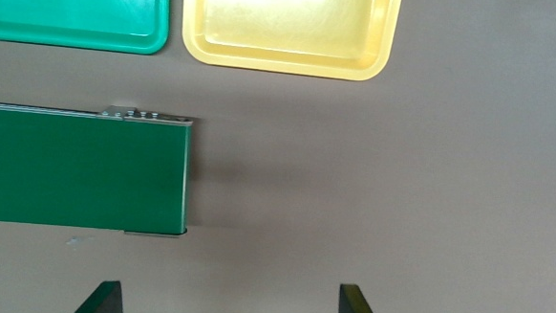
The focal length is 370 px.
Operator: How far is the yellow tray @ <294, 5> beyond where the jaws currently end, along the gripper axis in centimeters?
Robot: 33.8 centimeters.
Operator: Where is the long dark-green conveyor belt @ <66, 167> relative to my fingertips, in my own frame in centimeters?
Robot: 22.7 centimeters to the left, then 1.5 centimeters up, then 30.2 centimeters forward.
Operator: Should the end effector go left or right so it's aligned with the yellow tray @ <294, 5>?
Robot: Right.
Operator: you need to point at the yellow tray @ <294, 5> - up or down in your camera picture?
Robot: Up.
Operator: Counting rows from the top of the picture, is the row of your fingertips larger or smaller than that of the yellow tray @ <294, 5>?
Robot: Larger.
